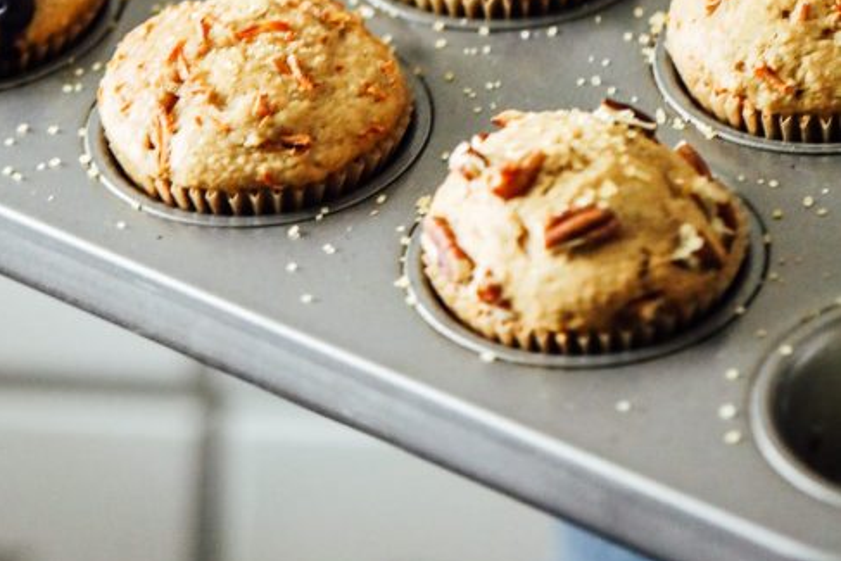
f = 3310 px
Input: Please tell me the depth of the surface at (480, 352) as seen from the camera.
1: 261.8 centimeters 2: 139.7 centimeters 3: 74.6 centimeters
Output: 3
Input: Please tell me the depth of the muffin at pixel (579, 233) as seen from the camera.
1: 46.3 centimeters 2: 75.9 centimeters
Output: 2
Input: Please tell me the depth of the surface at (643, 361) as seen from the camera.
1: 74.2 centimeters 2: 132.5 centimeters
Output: 1
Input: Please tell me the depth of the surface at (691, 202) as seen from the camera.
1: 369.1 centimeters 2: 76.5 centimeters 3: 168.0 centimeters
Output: 2
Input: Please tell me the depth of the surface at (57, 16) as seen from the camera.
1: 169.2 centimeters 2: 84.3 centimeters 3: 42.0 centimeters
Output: 2
